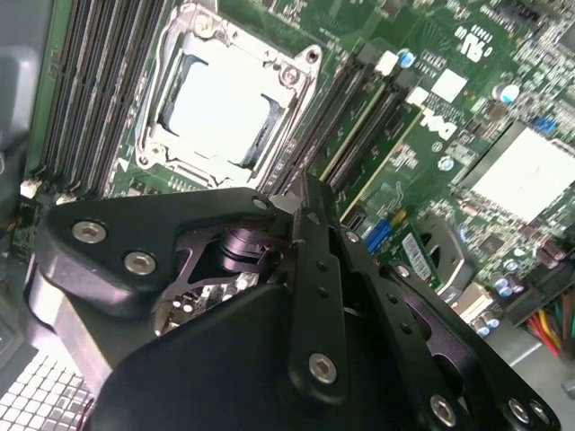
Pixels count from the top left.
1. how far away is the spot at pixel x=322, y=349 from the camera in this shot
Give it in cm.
Roughly 6.9 cm.
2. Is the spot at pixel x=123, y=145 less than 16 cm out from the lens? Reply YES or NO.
NO
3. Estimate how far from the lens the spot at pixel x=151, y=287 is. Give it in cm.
That's 6.9 cm.
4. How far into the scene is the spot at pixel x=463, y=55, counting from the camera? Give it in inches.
Its depth is about 6.7 in.
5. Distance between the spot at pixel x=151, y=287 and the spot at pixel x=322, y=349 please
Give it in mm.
Somewhere around 35 mm.
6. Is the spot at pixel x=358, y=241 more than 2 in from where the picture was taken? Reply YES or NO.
YES
